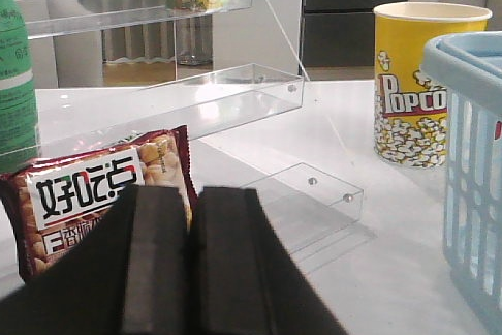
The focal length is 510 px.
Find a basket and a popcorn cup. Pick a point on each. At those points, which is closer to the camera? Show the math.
Basket: at (477, 65), depth ≈ 31.6 cm
Popcorn cup: at (411, 103), depth ≈ 56.6 cm
Depths: 31.6 < 56.6
Answer: basket
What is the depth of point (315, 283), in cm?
40.9
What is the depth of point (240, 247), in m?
0.089
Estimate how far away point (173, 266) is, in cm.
8.6
